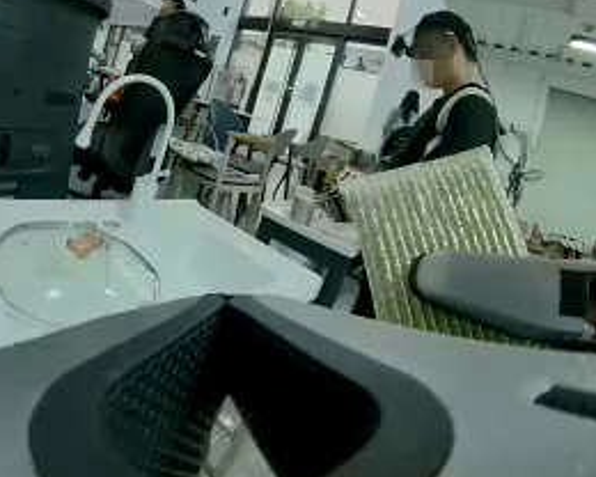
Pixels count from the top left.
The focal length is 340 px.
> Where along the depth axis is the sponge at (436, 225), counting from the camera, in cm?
About 18.3 centimeters.
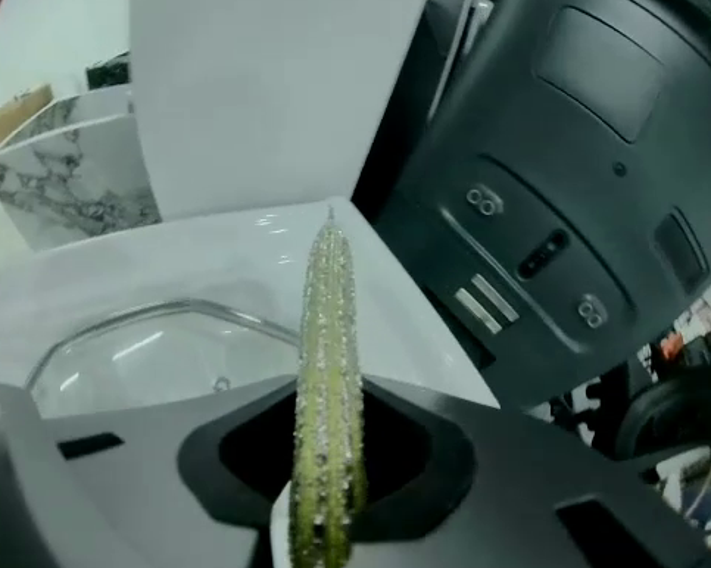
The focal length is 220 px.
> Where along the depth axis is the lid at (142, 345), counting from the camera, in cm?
About 12.2 centimeters.
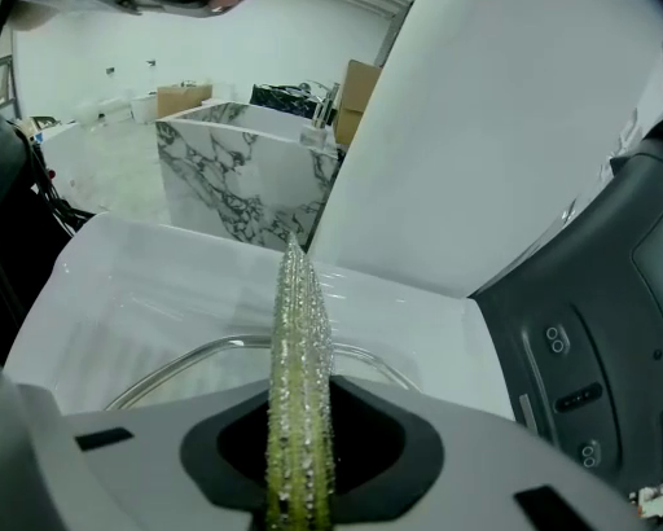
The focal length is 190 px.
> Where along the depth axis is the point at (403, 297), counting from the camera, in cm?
About 21.3 centimeters.
